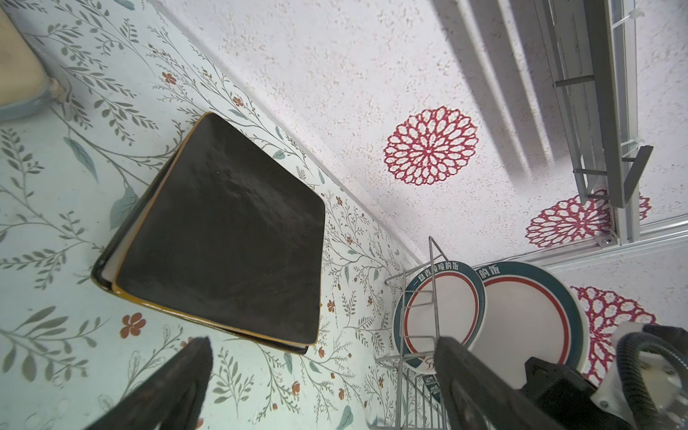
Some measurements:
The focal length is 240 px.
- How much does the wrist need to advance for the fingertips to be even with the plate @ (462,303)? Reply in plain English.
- 20.6 cm forward.
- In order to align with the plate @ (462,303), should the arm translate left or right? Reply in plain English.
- For the plate @ (462,303), it's right.
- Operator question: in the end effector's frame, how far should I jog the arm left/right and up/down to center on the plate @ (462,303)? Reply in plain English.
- You'd move 21.6 cm right and 19.3 cm down.
